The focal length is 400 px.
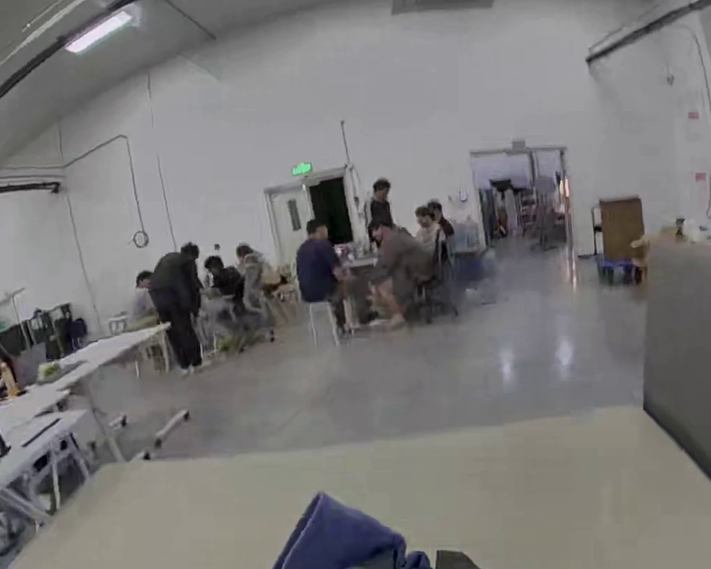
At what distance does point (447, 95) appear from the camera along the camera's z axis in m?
6.274

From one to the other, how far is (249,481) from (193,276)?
3.453 m

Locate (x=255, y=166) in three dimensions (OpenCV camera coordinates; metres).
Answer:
(-1.759, -2.099, 6.832)

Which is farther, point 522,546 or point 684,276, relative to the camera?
point 684,276

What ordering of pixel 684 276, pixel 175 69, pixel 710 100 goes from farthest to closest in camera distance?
pixel 175 69 > pixel 710 100 > pixel 684 276

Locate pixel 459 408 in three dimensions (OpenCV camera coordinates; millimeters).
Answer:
(611, 725, 2221)

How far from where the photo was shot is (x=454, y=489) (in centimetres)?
81.6

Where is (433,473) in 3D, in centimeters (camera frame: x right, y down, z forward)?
(19.0, 46.6, 89.6)

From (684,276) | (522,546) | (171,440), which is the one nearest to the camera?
(522,546)

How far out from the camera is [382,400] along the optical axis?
254.7 cm

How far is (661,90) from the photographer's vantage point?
18.176 feet

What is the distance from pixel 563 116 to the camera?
603.2 centimetres

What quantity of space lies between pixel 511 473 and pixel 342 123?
21.627 ft

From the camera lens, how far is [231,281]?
4.551 m

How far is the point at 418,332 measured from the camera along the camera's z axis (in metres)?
3.885

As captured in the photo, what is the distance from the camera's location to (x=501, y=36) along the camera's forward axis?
5956mm

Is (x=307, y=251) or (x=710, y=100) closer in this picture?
(x=307, y=251)

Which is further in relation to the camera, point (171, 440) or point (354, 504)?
point (171, 440)

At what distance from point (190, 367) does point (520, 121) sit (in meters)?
6.194

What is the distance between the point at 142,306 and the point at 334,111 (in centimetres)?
433.3

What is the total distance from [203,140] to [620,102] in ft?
24.245

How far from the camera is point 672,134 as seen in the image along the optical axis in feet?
18.540

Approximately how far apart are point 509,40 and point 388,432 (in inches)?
270.54
